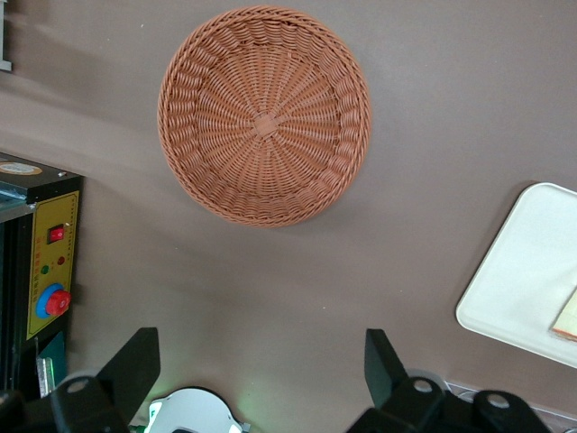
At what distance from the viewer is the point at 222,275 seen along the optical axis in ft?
1.998

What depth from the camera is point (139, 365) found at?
12.8cm

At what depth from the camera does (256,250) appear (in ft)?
1.936

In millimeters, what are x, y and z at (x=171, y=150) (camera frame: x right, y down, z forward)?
(-169, -101, 494)

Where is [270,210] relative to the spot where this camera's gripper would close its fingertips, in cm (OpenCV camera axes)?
(-2.0, -6.8, 36.6)

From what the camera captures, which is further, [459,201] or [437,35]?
[459,201]

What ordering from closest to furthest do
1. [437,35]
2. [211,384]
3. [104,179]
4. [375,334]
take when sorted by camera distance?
[375,334] < [437,35] < [104,179] < [211,384]

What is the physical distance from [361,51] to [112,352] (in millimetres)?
691

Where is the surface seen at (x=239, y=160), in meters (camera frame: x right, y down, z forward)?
(-0.079, -0.093, 0.534)

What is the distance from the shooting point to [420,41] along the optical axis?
483mm

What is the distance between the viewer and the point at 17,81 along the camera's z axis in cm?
54.3

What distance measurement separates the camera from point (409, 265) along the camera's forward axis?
1.891ft

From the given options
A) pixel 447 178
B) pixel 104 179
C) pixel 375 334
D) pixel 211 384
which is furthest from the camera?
pixel 211 384

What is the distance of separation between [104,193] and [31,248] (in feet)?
0.448

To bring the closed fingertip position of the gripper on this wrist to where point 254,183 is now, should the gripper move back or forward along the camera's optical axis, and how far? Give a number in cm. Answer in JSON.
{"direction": "forward", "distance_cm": 38.0}

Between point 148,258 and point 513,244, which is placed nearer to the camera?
point 513,244

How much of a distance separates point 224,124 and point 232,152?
4.1 centimetres

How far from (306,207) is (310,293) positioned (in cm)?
17.2

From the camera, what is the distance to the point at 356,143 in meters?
0.483

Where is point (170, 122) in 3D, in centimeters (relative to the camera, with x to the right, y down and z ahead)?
(-16.9, -14.0, 49.2)

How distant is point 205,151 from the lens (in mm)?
535

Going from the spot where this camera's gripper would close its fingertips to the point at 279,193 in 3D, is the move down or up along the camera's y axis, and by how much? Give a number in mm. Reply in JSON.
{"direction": "up", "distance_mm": 96}

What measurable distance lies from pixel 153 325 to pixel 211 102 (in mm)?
417

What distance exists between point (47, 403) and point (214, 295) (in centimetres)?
53.0

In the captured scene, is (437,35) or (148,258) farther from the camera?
(148,258)

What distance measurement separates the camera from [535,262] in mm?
556

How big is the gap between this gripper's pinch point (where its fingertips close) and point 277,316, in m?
0.474
